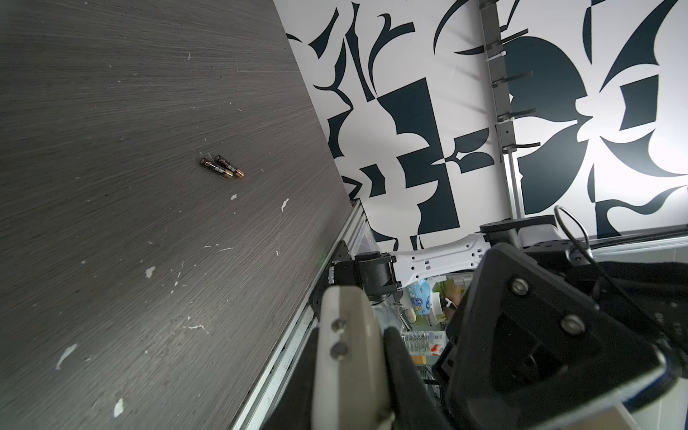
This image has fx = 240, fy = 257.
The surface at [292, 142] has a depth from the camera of 52 cm.
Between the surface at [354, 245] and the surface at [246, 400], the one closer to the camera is the surface at [246, 400].
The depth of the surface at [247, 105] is 42 cm.
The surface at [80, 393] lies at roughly 19 cm from the camera.
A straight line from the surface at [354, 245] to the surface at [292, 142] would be 32 cm long.
